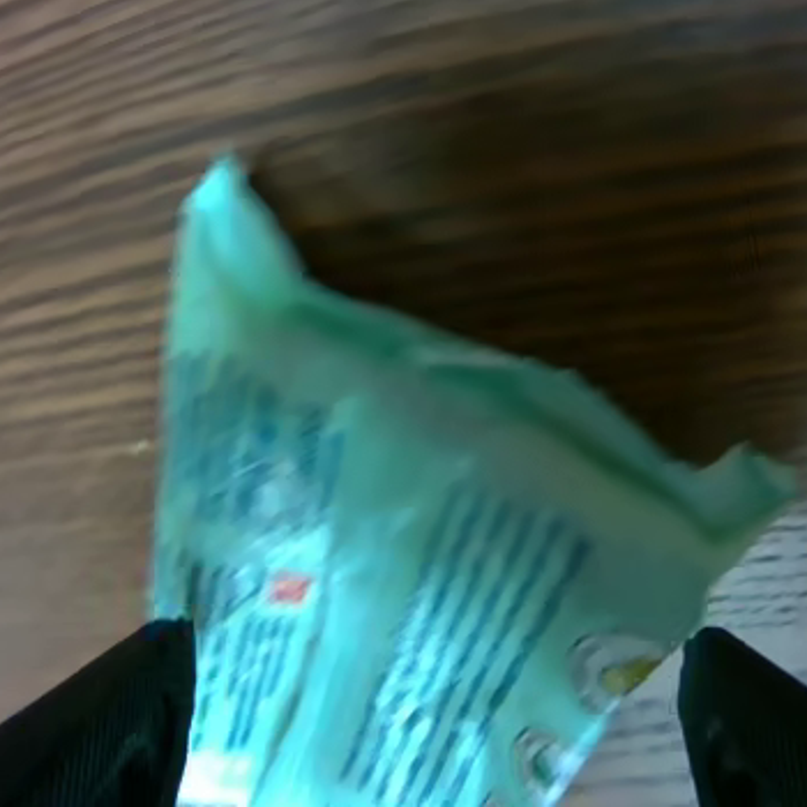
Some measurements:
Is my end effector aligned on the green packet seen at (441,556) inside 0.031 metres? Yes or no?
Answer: yes
